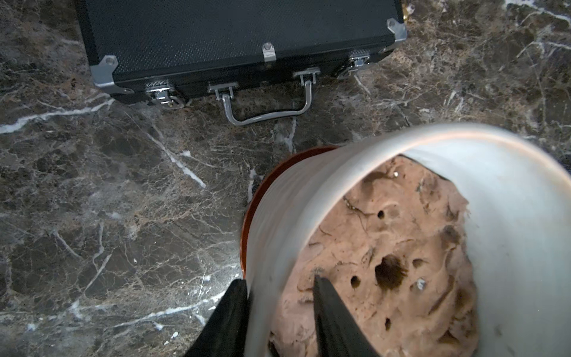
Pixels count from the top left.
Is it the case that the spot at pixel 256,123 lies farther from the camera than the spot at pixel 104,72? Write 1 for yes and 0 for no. 1
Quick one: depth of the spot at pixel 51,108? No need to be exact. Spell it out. Two hundred thirteen millimetres.
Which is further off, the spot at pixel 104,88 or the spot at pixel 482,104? The spot at pixel 482,104.
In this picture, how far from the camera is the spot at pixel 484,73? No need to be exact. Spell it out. Three hundred millimetres.
